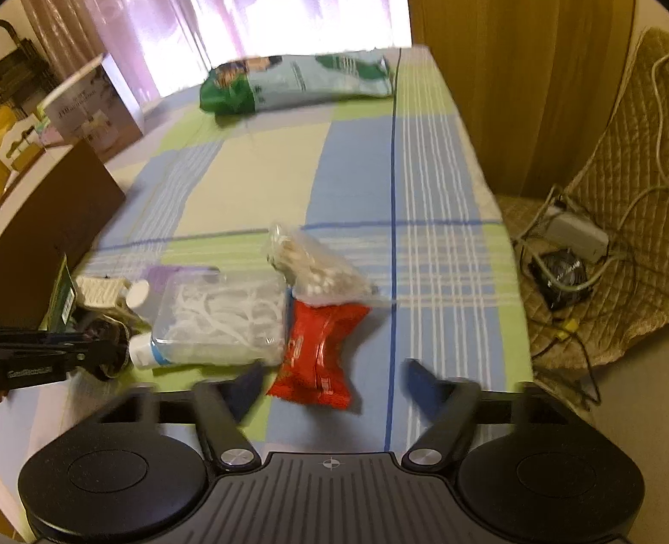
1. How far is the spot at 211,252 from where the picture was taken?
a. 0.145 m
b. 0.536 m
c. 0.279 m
c
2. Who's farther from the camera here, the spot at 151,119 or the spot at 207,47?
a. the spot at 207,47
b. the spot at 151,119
a
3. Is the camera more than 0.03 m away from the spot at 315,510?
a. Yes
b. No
a
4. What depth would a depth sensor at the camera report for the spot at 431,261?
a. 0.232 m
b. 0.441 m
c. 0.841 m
a
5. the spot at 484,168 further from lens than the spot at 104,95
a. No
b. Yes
b
